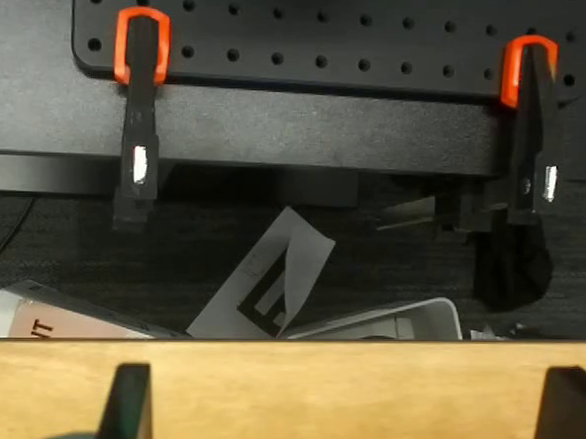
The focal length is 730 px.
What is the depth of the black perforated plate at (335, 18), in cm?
50.8
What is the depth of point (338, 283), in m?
1.328
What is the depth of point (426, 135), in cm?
51.1
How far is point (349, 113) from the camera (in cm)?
50.3
